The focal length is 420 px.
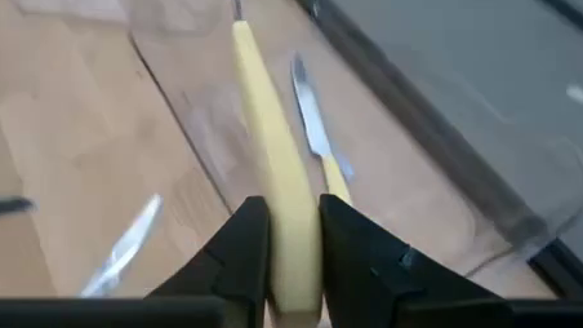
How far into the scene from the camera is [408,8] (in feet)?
1.272

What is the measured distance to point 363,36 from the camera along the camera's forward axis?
0.376 m

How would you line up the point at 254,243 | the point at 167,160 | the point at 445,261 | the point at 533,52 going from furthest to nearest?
the point at 533,52 > the point at 167,160 > the point at 445,261 > the point at 254,243

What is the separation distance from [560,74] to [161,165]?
0.337 metres

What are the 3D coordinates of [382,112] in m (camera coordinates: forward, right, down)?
(0.351, 0.073, -0.042)

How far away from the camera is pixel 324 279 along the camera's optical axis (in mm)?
94

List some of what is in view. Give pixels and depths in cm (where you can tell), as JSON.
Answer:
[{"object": "clear plastic tray", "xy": [183, 49]}, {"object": "yellow-handled utensil", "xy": [271, 165], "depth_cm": 11.1}, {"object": "yellow-handled knife", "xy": [317, 138], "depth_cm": 33.6}]

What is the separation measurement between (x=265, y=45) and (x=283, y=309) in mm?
323

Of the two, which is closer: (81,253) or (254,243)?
(254,243)

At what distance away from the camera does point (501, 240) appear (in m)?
0.309

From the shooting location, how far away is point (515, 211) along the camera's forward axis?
1.030ft

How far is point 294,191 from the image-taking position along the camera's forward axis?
0.103 m

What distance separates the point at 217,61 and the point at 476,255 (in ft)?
0.851

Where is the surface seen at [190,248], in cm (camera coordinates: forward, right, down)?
(31.1, -7.6, 6.3)

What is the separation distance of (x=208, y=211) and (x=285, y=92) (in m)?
0.120

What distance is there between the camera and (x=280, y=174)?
0.354 feet

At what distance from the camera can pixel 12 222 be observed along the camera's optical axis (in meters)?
0.318
